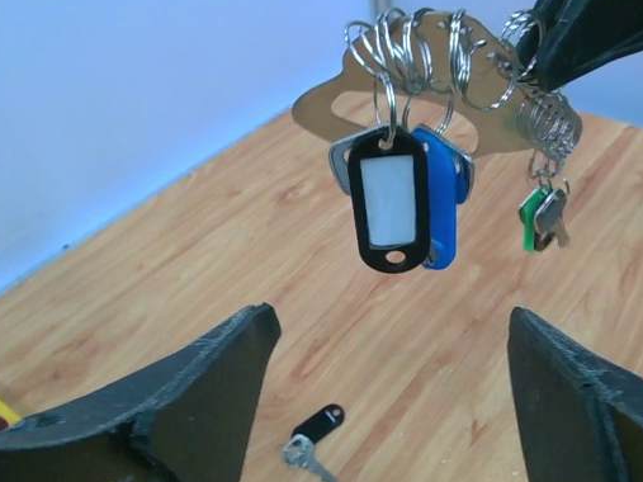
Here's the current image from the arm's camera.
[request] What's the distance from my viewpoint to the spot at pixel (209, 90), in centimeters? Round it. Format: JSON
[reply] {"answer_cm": 77}
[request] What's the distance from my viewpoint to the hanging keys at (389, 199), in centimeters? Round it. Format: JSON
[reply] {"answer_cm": 15}
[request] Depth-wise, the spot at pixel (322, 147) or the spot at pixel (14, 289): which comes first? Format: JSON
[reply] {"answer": "spot at pixel (14, 289)"}
